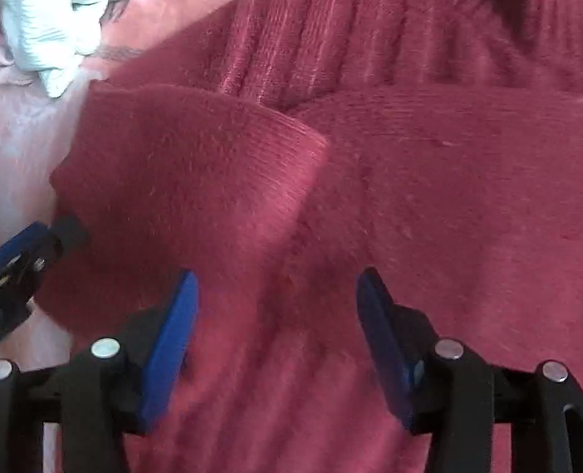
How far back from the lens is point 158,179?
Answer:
The camera is 17.1cm from point 158,179.
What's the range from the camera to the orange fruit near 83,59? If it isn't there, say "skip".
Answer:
skip
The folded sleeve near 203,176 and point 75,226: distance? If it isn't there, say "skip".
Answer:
Roughly 8.8cm in a straight line.
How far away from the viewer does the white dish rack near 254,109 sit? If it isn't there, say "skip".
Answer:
skip
